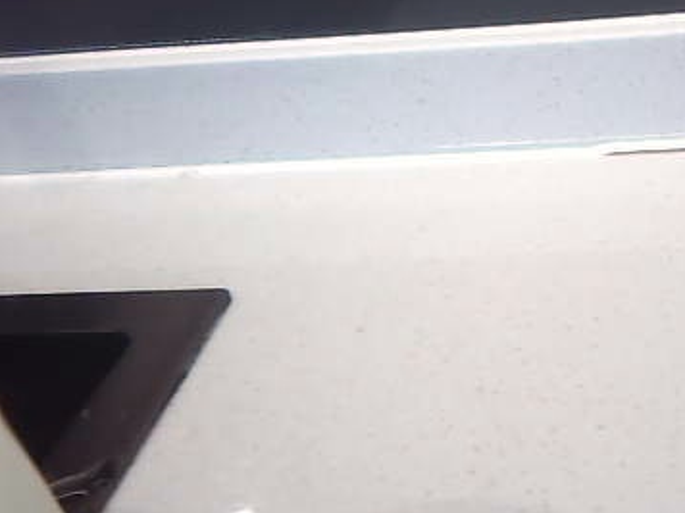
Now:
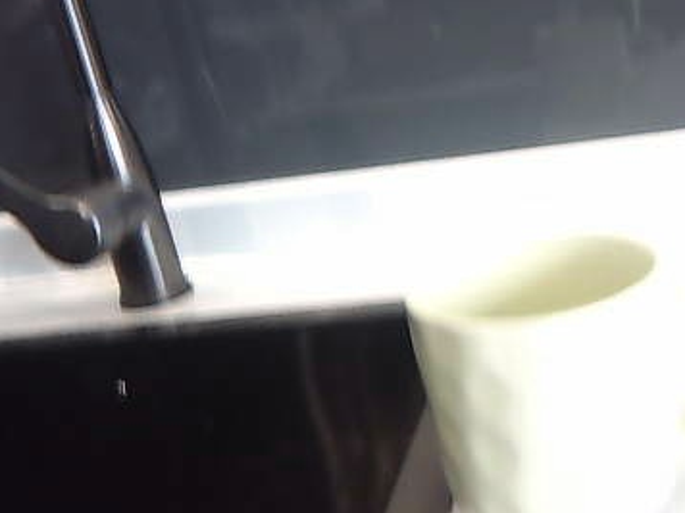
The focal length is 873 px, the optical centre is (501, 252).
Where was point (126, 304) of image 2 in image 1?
out of view
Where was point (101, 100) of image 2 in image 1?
out of view
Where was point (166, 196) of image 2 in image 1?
out of view
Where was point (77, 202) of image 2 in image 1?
out of view
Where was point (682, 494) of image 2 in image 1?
out of view
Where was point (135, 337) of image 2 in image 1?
out of view
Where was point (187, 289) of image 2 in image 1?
out of view
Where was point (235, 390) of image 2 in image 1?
out of view
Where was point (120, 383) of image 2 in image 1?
out of view
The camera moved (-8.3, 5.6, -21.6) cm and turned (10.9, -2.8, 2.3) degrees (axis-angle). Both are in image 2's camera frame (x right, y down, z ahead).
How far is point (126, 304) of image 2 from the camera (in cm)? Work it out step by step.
Match in image 1: out of view, so can't triangulate
Estimated depth: about 60.1 cm
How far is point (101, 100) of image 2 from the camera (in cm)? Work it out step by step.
Match in image 1: out of view, so can't triangulate
Estimated depth: about 56.3 cm
